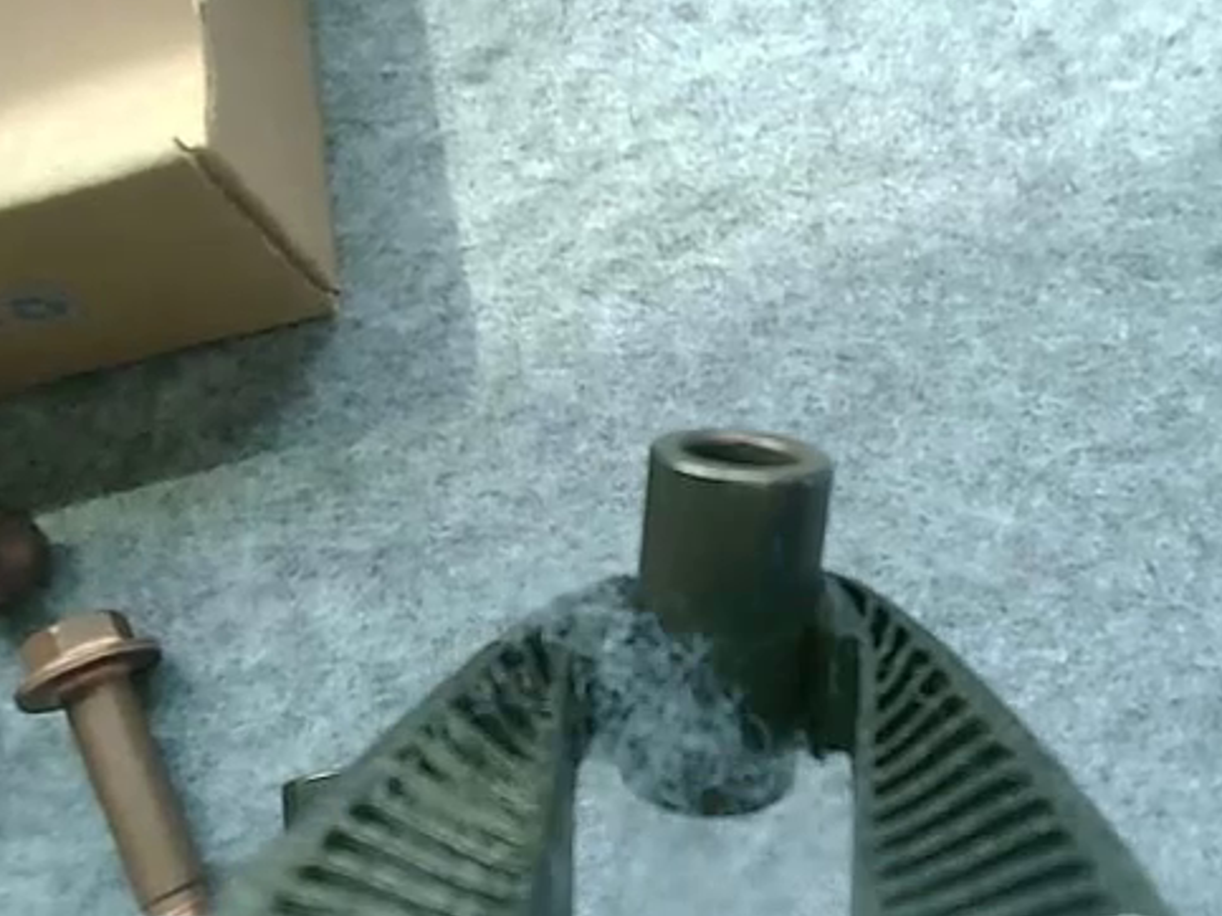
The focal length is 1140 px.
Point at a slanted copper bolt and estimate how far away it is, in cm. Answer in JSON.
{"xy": [82, 661], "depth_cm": 17.3}
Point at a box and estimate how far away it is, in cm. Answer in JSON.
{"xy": [132, 117], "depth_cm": 22.4}
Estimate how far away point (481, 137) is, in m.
0.221
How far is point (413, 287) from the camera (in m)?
0.210
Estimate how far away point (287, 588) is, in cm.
19.1
